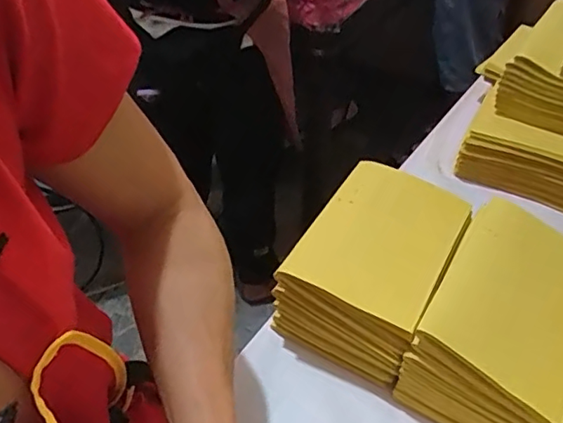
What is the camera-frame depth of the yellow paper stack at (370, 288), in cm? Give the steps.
Edge pixels: (410, 174), (324, 357)
Actual size parallel to the image plane: about 18.1 cm
Size in pixels = sqrt((410 - 324)^2 + (357 - 174)^2) = 202 px
Focal length: about 550 px
Depth = focal length * actual size / size in pixels = 550 * 18.1 / 202 = 49.3 cm
